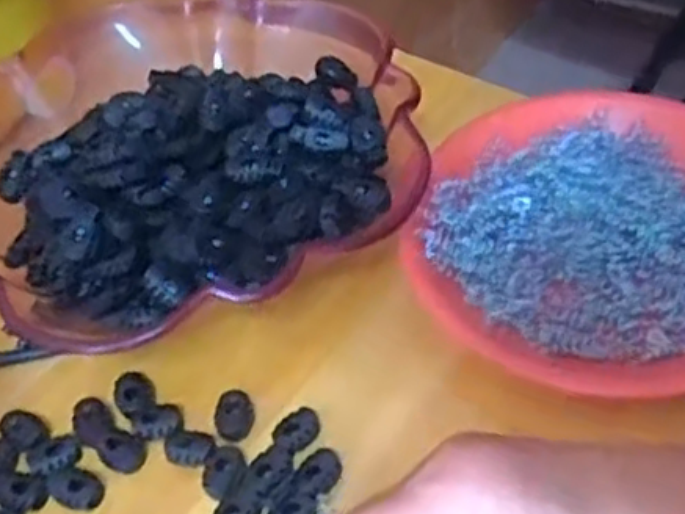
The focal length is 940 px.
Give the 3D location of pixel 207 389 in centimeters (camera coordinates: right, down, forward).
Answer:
(-6.1, 6.0, 42.9)

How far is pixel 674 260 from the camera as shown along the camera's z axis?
43.9 cm

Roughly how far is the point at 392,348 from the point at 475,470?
21.5 cm

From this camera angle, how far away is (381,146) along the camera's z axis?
462 millimetres

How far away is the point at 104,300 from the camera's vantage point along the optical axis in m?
0.43

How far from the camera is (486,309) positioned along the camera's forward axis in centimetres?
43.3

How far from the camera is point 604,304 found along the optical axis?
432mm

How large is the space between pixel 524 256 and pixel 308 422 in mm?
133

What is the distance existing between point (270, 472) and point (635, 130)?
0.26m

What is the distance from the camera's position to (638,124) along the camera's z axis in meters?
0.50

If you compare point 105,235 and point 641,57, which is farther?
point 641,57

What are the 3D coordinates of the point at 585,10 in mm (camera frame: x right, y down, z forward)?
(371, -377, 1430)

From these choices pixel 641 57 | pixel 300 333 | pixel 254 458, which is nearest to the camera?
pixel 254 458

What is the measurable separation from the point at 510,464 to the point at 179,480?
21.2cm

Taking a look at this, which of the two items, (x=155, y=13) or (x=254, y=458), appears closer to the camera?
(x=254, y=458)

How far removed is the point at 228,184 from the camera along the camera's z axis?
1.492ft

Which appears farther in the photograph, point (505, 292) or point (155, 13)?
point (155, 13)

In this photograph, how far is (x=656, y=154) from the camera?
49.0cm

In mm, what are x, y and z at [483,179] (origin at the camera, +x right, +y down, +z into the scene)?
(73, -40, 484)

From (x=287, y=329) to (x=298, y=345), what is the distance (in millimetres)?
11

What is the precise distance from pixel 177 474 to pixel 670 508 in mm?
239

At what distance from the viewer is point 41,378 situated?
17.46 inches

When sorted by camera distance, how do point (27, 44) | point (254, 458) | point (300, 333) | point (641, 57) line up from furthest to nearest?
point (641, 57)
point (27, 44)
point (300, 333)
point (254, 458)
